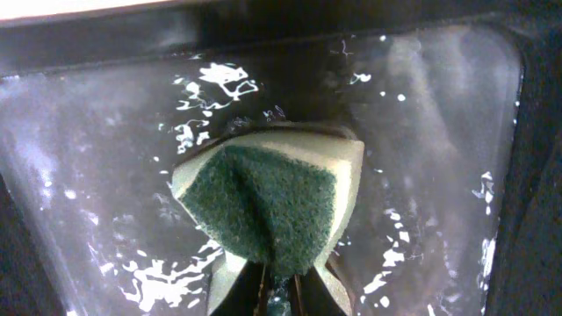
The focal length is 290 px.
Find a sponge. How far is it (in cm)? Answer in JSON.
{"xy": [266, 189], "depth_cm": 7.5}
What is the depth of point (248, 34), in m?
0.081
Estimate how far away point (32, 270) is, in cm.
10.9
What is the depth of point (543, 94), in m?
0.084
